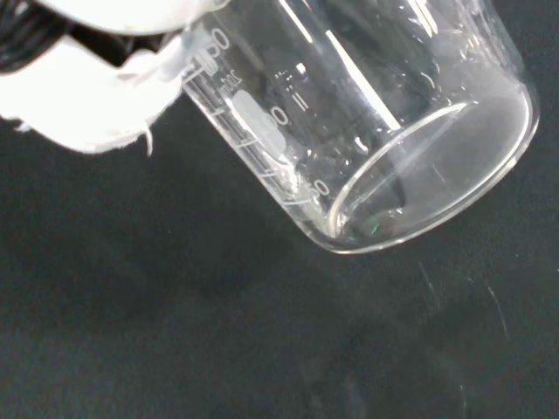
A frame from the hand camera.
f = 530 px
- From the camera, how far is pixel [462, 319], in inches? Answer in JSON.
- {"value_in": 10.7}
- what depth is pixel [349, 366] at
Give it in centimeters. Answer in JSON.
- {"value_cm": 25.6}
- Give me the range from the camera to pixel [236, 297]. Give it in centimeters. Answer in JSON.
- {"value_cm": 24.8}
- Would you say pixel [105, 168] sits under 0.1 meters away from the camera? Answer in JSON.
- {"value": false}
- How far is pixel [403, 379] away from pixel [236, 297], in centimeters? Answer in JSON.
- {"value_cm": 9.1}
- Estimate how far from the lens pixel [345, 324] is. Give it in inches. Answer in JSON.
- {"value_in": 10.2}
